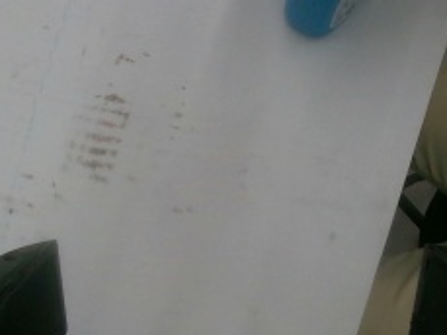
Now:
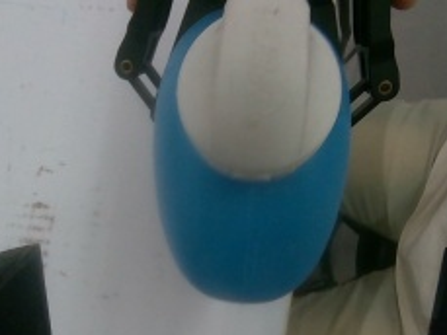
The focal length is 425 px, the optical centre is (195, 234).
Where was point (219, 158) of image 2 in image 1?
moved
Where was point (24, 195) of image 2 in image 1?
[97, 85]
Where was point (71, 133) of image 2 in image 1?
[160, 20]
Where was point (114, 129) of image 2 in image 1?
[210, 21]
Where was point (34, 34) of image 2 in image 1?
out of view
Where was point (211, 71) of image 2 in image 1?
out of view
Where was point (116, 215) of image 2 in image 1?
[200, 119]
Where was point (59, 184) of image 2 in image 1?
[139, 76]
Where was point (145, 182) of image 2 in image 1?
[239, 85]
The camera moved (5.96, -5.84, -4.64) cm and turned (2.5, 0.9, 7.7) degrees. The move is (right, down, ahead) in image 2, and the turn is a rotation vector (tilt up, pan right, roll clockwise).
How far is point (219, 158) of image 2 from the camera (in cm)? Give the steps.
Same point in image 1: it moved, so can't triangulate
Depth ≈ 8.9 cm
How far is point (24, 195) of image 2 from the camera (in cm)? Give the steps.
Same point in image 1: (97, 85)
Lens distortion: small
With the camera's turn undone = (97, 85) rotated by (-2.5, -0.9, -7.7) degrees = (74, 120)
Disparity in y = 120 - 195 = -75 px
Pixels from centre = 120 - 234 = -114 px
Depth = (focal length · move down - pixels from centre · move ahead) / disparity = (425 · (-5.84) - (-114) · (-4.64)) / (-75) = (-2482 - 528.96) / (-75) = -3010.96 / (-75) = 40.1 cm
